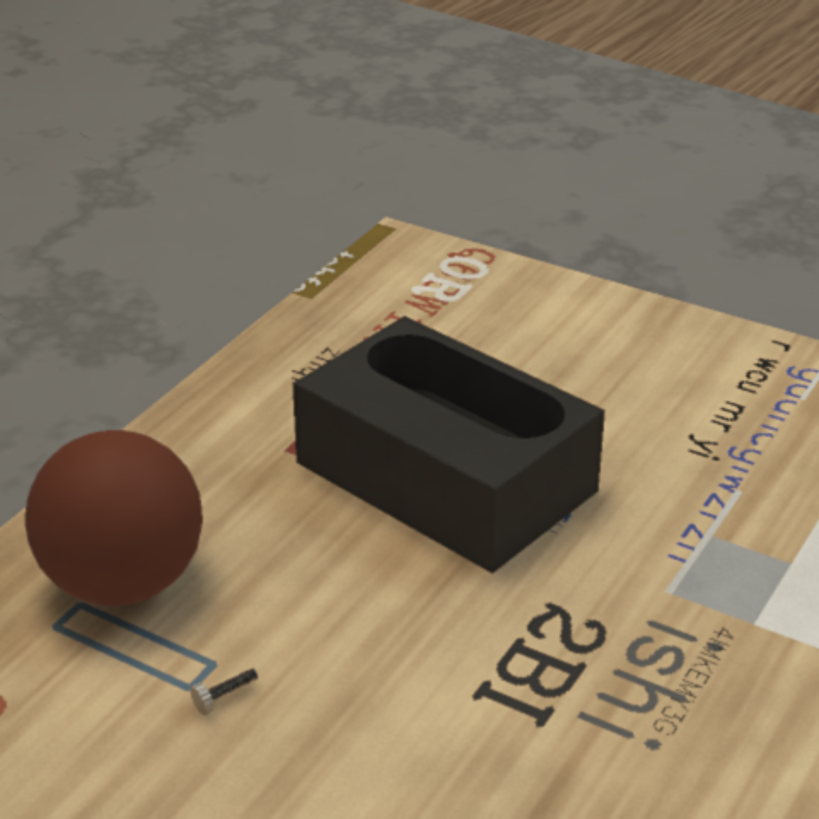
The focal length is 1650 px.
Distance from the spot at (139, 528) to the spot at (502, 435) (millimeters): 127 mm
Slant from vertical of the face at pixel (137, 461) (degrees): 67 deg
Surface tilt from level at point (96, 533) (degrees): 62 deg
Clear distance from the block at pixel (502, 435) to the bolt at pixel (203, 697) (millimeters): 88 mm
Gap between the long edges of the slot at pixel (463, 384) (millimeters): 30 mm
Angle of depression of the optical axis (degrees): 35 deg
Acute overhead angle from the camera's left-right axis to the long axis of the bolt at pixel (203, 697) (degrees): 36 deg
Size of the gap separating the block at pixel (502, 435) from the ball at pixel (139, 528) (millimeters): 57 mm
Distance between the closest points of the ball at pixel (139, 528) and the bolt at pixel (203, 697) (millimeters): 37 mm
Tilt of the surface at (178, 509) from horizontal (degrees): 64 deg
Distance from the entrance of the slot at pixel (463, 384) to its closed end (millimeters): 24 mm
